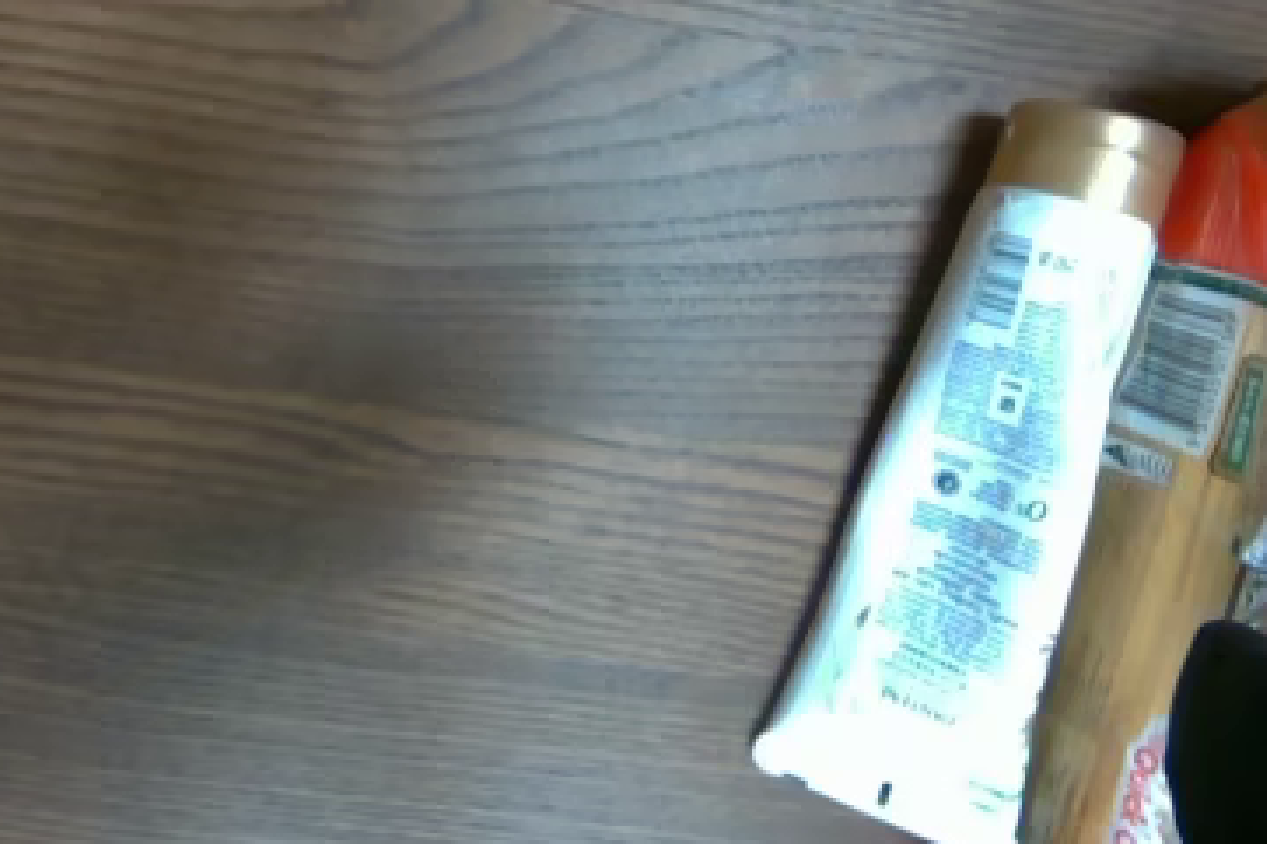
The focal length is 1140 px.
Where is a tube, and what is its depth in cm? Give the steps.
Position in the image: (894, 730)
Endpoints: (877, 819), (1158, 124)
Size in pixels = sqrt((1158 - 877)**2 + (819 - 124)**2) = 750 px
Physical size ~ 21.3 cm
Depth = focal length * physical size / size in pixels = 1140 * 21.3 / 750 = 32.4 cm
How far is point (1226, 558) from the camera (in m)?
0.304
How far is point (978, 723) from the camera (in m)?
0.319
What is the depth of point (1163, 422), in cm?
30.9
